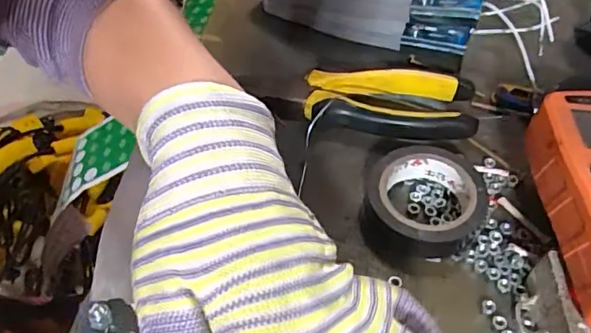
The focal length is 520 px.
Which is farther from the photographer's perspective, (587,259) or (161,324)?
(587,259)

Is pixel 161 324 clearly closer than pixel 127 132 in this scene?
Yes

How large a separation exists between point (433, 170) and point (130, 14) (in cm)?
18.2

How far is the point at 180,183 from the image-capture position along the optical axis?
189 mm

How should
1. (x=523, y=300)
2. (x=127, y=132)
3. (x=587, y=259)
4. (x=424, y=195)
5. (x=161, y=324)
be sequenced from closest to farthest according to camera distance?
1. (x=161, y=324)
2. (x=587, y=259)
3. (x=523, y=300)
4. (x=424, y=195)
5. (x=127, y=132)

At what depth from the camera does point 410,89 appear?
13.56 inches

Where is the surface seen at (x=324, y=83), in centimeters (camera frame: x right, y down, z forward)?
(1.8, -5.3, 33.6)

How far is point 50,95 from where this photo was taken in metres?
1.42

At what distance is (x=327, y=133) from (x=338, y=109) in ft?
0.06

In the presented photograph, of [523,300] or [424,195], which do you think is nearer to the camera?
[523,300]

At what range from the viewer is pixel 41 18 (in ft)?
0.85

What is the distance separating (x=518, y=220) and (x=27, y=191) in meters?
0.99

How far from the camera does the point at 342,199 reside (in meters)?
0.30

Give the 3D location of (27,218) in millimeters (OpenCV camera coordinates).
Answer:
(-553, 107, 1057)

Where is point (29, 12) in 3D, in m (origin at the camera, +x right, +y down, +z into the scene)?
(-0.135, -0.078, 0.263)

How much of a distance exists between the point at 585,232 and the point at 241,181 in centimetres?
14.9

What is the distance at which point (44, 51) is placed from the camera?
0.27 meters

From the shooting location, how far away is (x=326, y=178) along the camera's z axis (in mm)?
308

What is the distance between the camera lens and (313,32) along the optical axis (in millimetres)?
392

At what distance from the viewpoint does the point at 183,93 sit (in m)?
0.21

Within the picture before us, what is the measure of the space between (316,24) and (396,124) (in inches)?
4.41

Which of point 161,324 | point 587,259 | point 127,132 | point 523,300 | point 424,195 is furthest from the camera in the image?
point 127,132

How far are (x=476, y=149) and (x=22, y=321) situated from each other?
0.35m
